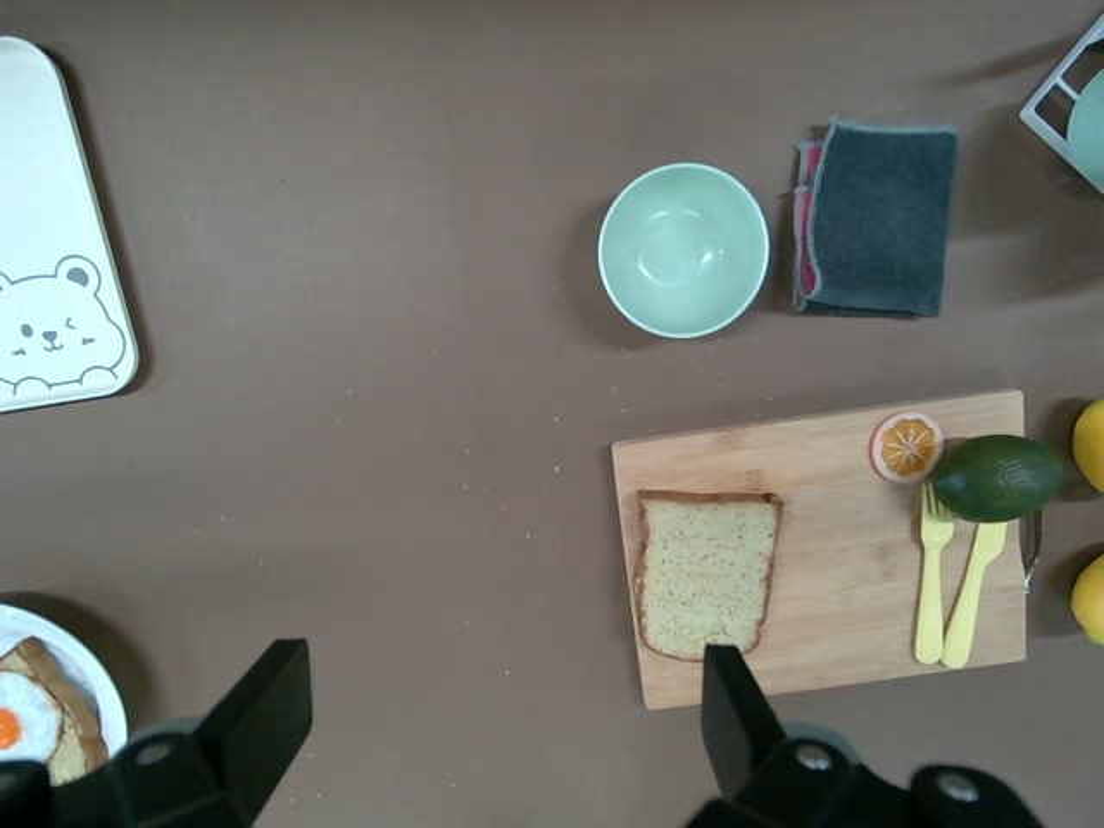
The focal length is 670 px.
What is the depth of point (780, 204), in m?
0.51
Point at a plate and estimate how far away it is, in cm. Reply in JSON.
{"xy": [81, 668], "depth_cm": 55.8}
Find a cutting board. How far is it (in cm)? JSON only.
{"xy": [840, 611], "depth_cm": 56.1}
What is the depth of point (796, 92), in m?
0.50
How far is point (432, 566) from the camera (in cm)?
57.0
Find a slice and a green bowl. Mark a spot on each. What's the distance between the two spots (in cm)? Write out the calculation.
Slice: at (708, 544), depth: about 53.2 cm
Green bowl: at (683, 242), depth: about 50.4 cm
Difference in the image plane: about 23.5 cm
Depth difference = 53.2 - 50.4 = 2.8 cm
Distance = sqrt(difference in the image plane^2 + depth difference^2) = sqrt(23.5^2 + 2.8^2) = 23.7 cm
